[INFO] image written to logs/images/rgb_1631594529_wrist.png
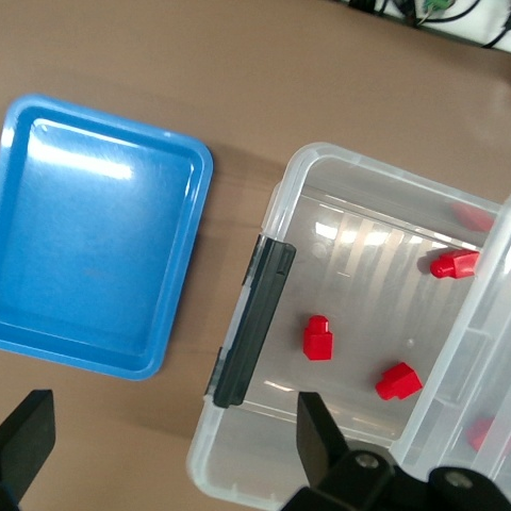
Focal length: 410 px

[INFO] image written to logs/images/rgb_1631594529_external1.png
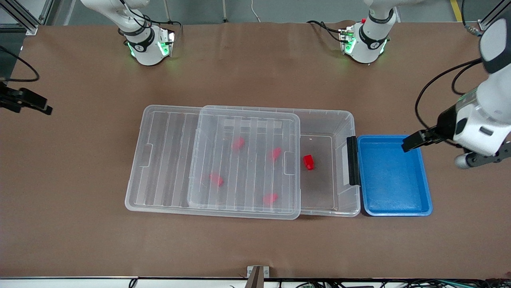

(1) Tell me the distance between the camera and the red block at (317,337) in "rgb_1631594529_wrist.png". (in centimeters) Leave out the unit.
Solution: 55.4
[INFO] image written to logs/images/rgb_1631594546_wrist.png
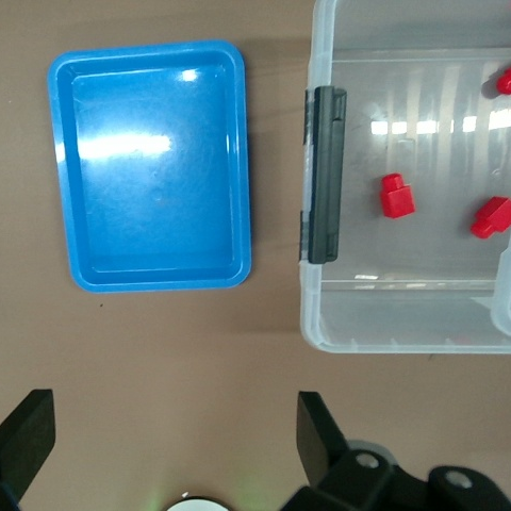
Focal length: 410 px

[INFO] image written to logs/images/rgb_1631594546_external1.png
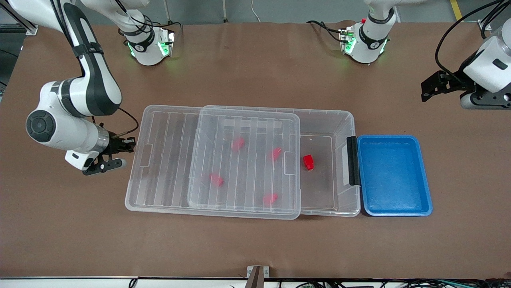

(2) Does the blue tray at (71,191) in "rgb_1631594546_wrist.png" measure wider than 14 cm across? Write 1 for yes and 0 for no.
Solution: 1
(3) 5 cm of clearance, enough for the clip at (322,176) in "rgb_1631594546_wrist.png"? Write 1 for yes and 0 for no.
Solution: 1
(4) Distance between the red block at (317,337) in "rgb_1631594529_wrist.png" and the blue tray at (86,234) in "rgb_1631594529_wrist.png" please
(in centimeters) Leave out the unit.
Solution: 34.1
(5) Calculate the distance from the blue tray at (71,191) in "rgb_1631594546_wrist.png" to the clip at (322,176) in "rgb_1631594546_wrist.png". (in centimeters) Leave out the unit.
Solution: 35.3
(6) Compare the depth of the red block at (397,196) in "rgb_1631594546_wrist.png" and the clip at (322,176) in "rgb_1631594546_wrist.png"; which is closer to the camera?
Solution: clip
